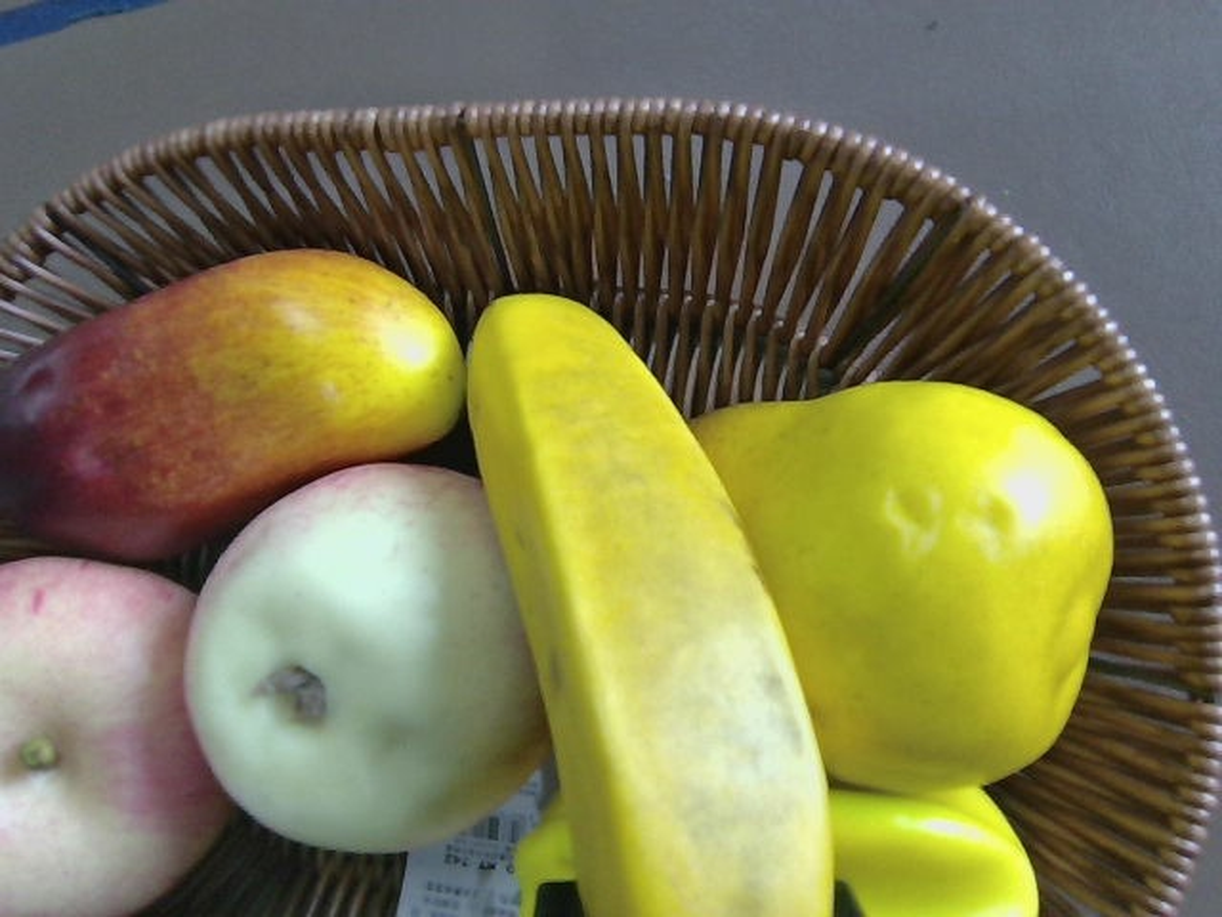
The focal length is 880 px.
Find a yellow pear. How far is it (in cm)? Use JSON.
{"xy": [898, 572], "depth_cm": 14.2}
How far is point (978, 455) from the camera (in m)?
0.146
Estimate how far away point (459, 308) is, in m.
0.227
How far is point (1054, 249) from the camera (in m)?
0.209
